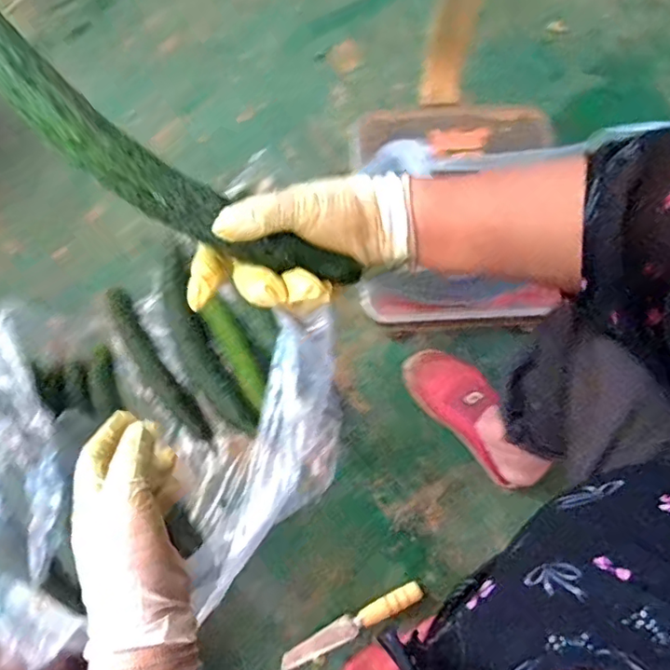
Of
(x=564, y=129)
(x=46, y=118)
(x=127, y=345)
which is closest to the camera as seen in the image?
(x=46, y=118)

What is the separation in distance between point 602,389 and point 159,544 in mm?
326

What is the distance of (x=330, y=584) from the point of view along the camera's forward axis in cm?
75.0

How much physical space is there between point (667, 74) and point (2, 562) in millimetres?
1266

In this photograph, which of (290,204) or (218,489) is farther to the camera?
(218,489)

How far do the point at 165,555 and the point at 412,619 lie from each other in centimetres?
52.4

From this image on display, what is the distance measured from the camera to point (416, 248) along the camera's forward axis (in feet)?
1.193

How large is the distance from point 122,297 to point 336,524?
45.9 centimetres

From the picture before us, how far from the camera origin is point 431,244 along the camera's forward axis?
36.0 centimetres

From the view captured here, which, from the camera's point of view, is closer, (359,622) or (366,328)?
(359,622)

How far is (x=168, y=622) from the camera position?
300 millimetres

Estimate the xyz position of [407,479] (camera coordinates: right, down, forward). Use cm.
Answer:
(10.4, 20.7, 79.0)

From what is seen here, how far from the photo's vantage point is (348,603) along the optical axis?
29.18 inches

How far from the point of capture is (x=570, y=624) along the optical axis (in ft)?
0.630

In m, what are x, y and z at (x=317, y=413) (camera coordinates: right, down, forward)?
(-0.024, 0.107, 0.756)

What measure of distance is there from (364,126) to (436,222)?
1.800ft

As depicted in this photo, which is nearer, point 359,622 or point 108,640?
point 108,640

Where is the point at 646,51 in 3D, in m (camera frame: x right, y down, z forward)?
(0.567, -0.516, 1.011)

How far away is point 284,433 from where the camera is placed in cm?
72.6

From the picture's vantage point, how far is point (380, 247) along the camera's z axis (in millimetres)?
368

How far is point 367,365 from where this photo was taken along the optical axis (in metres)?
0.821

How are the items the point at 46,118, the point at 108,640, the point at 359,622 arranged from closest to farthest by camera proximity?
the point at 108,640
the point at 46,118
the point at 359,622
